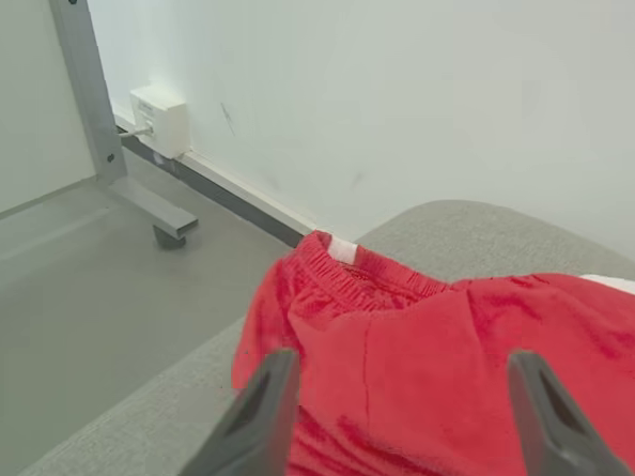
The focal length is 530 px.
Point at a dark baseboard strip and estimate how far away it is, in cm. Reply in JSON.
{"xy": [173, 166], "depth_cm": 94.2}
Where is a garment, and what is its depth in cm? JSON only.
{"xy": [401, 337], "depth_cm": 24.2}
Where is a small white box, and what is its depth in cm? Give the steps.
Position in the image: (158, 110)
Endpoints: (155, 86), (167, 158)
Size in the image = sqrt((167 - 155)**2 + (158 - 86)**2) = 73 px
True size ~ 11.8 cm
Distance from the camera = focal length * true size / size in the image = 530 * 11.8 / 73 = 85.7 cm
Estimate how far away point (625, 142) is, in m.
0.50
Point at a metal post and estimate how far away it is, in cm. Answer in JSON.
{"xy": [173, 219], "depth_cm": 80.5}
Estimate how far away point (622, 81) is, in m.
0.47
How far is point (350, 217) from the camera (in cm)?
76.3
